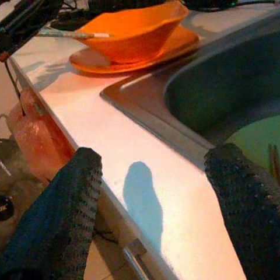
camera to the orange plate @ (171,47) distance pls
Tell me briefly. The distance from the camera to the orange plate @ (171,47) is 38.7 cm.
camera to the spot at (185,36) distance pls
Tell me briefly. The distance from the camera to the spot at (185,36) is 41.1 cm.
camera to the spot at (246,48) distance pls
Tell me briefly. The distance from the camera to the spot at (246,48) is 39.6 cm.
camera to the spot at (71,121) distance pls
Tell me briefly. The distance from the camera to the spot at (71,121) is 29.6 cm.
